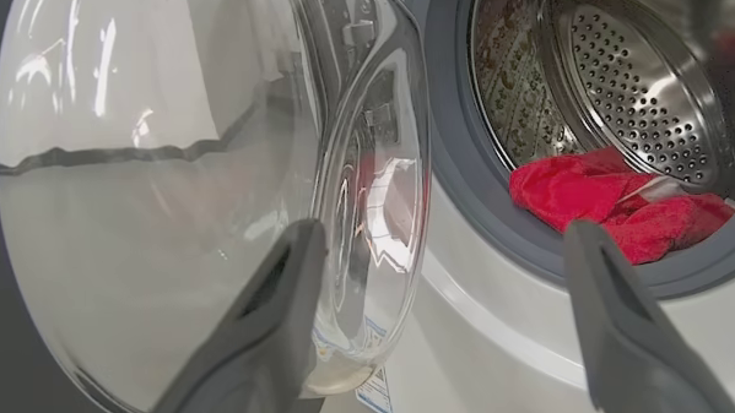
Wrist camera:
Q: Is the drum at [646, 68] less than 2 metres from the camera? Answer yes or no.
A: Yes.
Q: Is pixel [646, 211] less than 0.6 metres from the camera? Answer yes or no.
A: Yes.
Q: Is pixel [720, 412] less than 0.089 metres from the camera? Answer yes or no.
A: Yes.
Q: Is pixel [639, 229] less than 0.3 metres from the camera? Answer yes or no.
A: No.
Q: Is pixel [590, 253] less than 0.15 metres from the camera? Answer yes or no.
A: Yes.
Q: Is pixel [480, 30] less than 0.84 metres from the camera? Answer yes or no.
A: Yes.
